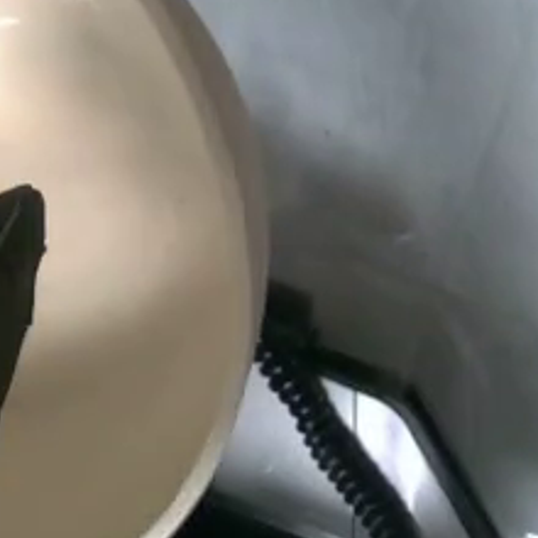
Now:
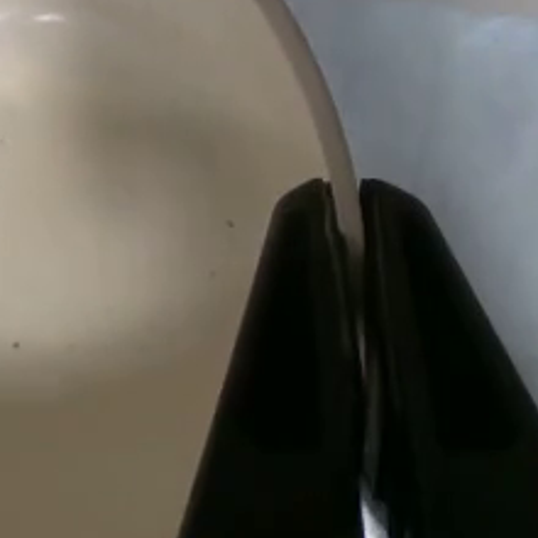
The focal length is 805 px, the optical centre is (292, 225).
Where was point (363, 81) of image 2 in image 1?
[449, 50]
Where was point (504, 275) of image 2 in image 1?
out of view
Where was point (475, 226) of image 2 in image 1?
out of view
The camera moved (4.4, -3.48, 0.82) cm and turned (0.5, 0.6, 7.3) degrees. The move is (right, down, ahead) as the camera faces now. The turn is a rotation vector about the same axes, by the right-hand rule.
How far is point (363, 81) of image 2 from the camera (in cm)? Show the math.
In image 1: (449, 50)
Lens distortion: small
Without the rotation = (449, 50) rotated by (-0.5, -0.6, -7.3) degrees = (417, 40)
Disparity in x = 417 - 363 = 54 px
Pixels from centre = 417 - 292 = 125 px
Depth = (focal length * move right - pixels from centre * move ahead) / disparity = (805 * 4.4 - 125 * 0.82) / 54 = (3542 - 102.5) / 54 = 3439.5 / 54 = 63.7 cm
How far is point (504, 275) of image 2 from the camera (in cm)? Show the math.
In image 1: out of view, so can't triangulate
Depth by eye: about 62.6 cm
